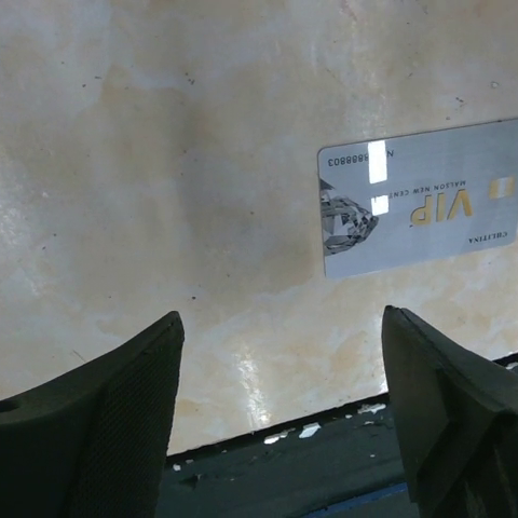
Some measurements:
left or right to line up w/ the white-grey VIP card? Looks like right.
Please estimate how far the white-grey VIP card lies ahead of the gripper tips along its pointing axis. Looks like 0.054 metres.
